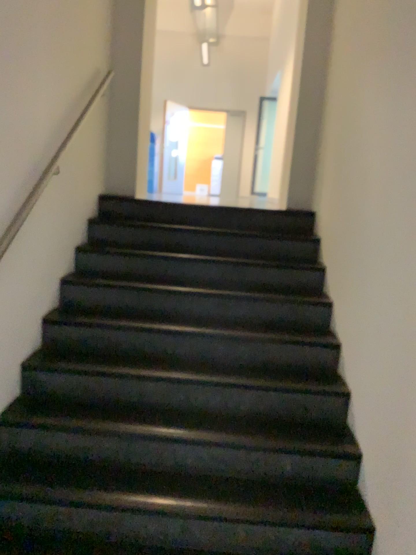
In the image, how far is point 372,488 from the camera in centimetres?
187

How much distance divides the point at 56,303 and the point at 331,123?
2.15 m

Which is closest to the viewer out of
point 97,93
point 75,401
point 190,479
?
point 190,479

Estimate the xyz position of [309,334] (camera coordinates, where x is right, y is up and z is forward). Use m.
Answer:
(0.60, -0.36, 2.72)

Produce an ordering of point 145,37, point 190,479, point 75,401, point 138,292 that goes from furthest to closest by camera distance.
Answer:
1. point 145,37
2. point 138,292
3. point 75,401
4. point 190,479

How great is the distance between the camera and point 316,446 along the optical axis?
2.14 m

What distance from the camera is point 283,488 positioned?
2047 millimetres

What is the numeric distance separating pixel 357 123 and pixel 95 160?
1827 mm

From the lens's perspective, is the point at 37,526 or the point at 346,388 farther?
the point at 346,388

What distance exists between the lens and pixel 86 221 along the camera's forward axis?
10.8 feet

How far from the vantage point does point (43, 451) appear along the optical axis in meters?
2.14

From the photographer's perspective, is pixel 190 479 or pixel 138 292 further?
pixel 138 292

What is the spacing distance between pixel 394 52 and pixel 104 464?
2214 millimetres

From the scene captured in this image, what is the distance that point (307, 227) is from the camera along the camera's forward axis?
3539 millimetres

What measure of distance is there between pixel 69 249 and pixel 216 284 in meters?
0.97

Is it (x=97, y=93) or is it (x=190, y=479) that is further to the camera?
(x=97, y=93)

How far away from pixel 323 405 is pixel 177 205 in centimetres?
190

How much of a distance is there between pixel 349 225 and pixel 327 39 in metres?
1.82

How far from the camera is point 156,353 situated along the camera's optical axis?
2545 millimetres

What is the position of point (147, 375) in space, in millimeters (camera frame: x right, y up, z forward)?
(-310, -537, 2420)

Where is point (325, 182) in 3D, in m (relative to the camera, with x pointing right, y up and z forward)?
(0.81, 0.62, 3.22)

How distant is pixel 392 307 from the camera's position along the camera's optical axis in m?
1.86

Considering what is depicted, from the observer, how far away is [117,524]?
6.23 feet
